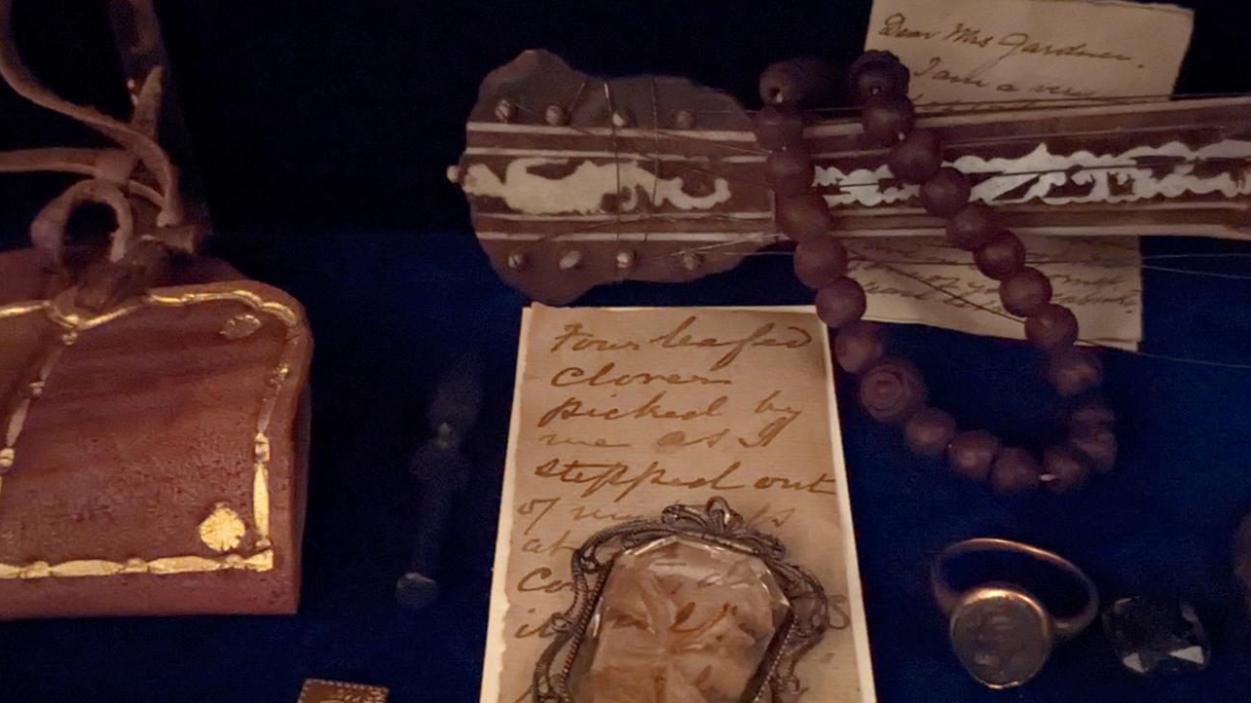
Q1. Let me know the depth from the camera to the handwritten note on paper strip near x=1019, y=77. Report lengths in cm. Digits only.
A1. 27.6

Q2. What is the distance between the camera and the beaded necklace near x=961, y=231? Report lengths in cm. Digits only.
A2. 26.8

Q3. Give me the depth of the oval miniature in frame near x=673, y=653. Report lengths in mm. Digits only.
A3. 234

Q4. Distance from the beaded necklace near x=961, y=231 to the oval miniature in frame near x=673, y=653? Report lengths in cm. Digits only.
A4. 9.1

